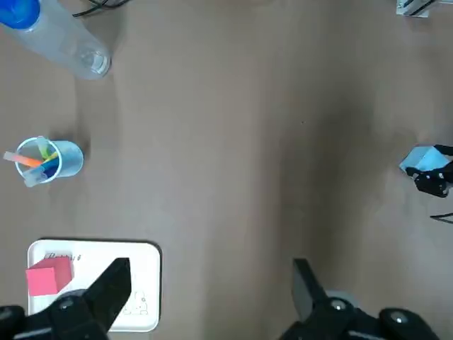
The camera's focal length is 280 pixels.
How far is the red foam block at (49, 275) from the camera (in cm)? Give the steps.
Physical span: about 8.1 cm
Edges: (47, 258), (52, 294)
Span in the image = sqrt((52 - 47)^2 + (294 - 258)^2) = 36 px
Distance = focal length * physical span / span in the image = 280 * 8.1 / 36 = 63.0 cm
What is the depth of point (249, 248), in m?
0.661
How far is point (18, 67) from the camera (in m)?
0.601
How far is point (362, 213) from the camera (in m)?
0.663
